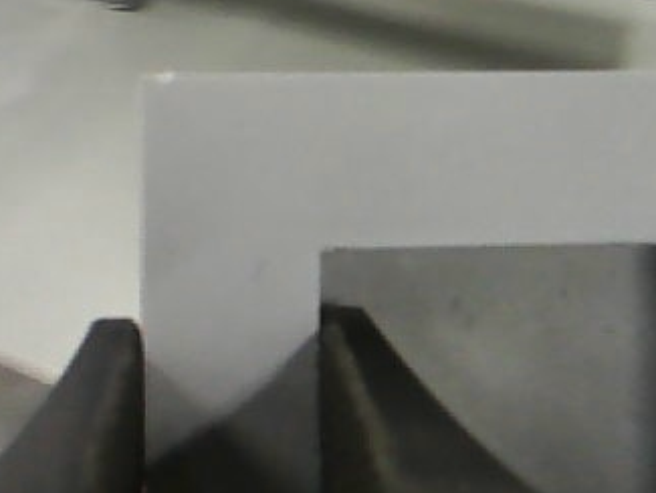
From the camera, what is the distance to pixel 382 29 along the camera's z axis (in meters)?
2.613

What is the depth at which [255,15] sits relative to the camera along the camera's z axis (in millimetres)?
2586

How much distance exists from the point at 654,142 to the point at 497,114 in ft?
0.063

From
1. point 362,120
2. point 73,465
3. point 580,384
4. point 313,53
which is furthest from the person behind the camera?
point 313,53

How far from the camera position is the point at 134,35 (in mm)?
2395

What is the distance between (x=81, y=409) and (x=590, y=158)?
2.61 inches

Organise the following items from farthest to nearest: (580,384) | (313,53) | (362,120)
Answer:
(313,53)
(580,384)
(362,120)

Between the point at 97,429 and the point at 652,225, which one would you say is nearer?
the point at 97,429

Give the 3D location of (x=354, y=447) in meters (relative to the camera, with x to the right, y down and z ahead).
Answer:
(0.002, 0.019, 0.102)

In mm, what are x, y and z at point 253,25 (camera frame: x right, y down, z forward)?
(-191, -573, 2538)

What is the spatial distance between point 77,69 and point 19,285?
771mm

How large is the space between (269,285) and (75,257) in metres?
1.634

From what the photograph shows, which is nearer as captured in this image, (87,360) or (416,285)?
(87,360)

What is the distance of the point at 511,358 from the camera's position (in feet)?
0.464

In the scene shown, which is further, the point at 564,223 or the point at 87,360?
the point at 564,223

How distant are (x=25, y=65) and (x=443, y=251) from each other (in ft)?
7.289

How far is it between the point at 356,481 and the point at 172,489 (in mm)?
27

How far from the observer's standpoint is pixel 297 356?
12.0 centimetres

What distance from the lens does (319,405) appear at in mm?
117

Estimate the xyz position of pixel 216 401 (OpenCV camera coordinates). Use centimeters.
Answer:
(-1.3, 1.8, 11.9)

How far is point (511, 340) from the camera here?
141mm

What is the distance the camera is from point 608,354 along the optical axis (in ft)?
0.470

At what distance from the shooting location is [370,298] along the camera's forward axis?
13.4 centimetres
